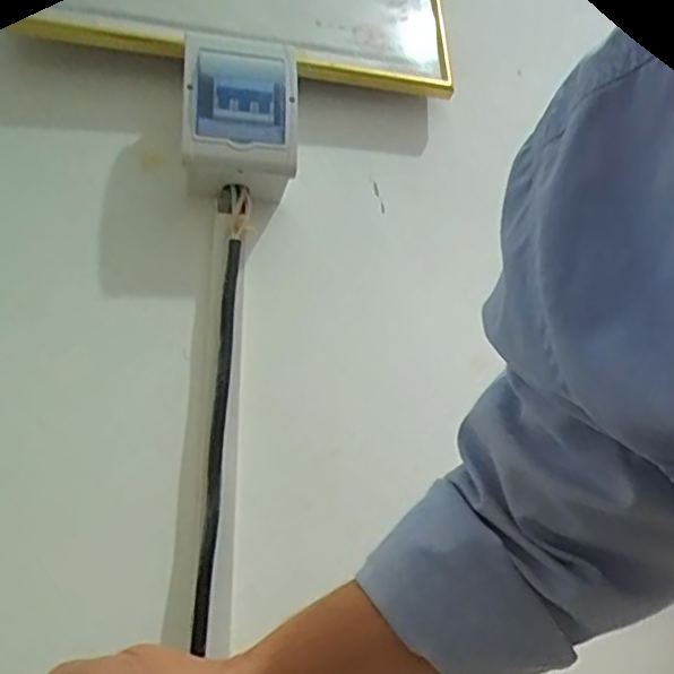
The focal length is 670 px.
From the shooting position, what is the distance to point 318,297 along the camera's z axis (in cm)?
64.4

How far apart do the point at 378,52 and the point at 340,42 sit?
0.043 metres

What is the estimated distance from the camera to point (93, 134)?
1.790ft

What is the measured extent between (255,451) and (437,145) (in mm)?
380

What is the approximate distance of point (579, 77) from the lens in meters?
0.268

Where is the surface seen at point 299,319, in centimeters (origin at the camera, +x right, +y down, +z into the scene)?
(-3.6, -1.7, 62.9)

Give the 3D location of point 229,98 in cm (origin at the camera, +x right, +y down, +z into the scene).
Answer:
(-9.6, -21.1, 59.0)

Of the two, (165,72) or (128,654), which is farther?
(165,72)

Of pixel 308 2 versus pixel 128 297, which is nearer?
pixel 128 297

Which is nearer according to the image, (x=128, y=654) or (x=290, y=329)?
(x=128, y=654)

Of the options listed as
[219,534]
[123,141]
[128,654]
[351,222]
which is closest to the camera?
[128,654]

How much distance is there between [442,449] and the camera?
2.191ft

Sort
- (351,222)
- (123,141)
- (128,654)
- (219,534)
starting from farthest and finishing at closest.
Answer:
(351,222) → (123,141) → (219,534) → (128,654)

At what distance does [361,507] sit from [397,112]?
42.0cm

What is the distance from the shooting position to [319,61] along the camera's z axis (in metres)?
0.650

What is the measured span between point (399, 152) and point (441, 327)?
0.654ft

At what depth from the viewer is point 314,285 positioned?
647mm

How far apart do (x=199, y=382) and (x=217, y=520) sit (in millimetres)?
121

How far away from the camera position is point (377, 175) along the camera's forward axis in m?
0.698

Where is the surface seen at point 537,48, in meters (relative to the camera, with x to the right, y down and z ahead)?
(0.236, -0.340, 0.785)

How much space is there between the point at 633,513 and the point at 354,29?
57.2 cm

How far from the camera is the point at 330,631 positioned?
1.071 feet

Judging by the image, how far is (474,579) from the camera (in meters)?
0.330
